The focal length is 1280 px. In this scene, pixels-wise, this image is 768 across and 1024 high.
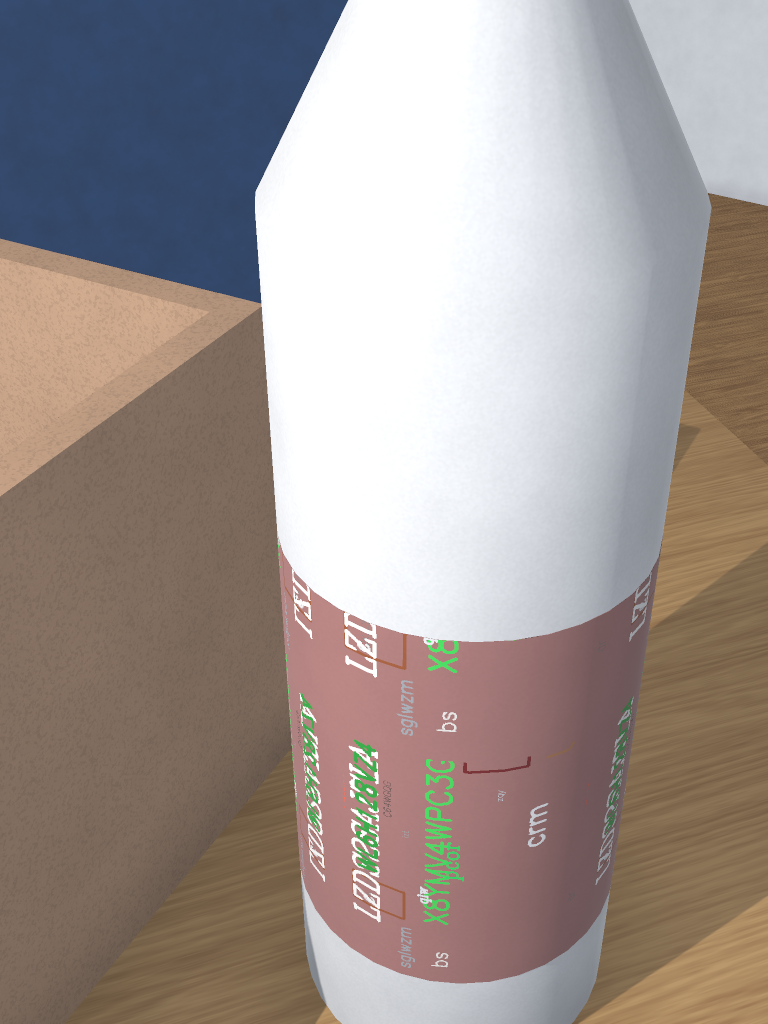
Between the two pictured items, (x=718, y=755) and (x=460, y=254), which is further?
(x=718, y=755)

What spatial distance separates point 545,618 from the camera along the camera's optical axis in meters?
0.257

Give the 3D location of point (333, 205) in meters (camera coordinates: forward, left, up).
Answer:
(0.221, 0.009, 0.053)

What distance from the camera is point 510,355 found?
0.221 m

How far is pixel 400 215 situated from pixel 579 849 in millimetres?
168

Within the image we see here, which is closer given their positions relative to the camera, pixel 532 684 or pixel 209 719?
pixel 532 684

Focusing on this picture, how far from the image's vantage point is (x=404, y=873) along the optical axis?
0.998 ft

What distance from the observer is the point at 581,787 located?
11.63 inches

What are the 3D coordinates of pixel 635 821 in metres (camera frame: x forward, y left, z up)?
(0.419, -0.082, -0.101)

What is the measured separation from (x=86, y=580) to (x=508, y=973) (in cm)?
14.6

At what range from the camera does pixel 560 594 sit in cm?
25.5

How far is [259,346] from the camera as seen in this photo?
1.160ft

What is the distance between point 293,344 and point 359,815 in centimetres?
12.0

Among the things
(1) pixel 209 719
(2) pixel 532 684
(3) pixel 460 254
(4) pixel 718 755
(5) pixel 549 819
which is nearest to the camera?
(3) pixel 460 254

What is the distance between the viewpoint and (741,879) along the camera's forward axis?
400 mm

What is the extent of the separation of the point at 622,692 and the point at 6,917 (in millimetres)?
164

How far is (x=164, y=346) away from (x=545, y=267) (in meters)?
0.144

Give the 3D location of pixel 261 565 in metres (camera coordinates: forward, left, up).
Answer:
(0.390, 0.037, -0.016)

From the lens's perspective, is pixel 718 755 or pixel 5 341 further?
pixel 718 755

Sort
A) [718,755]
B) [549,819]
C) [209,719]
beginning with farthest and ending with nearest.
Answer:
1. [718,755]
2. [209,719]
3. [549,819]

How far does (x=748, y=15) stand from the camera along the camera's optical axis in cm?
297.1

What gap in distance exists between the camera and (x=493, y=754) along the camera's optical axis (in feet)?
0.910

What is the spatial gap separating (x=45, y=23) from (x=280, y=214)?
6.838 feet
